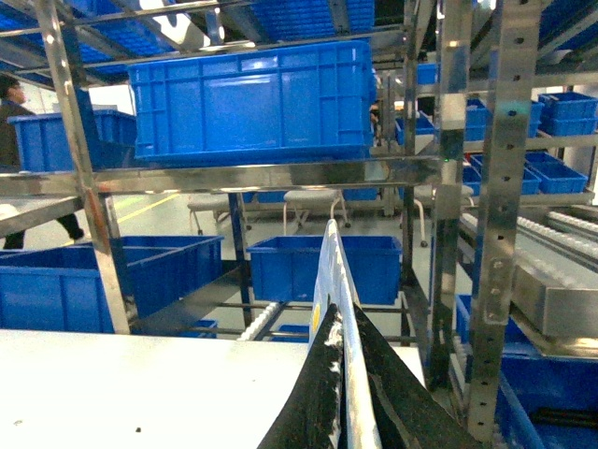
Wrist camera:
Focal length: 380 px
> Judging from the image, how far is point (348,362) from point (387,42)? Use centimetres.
115.3cm.
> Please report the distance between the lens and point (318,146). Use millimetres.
597mm.
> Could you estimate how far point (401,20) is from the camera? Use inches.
39.7in.
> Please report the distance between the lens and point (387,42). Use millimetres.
1062mm.
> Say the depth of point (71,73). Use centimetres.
63.9cm.
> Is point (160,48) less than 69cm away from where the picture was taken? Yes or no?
No.
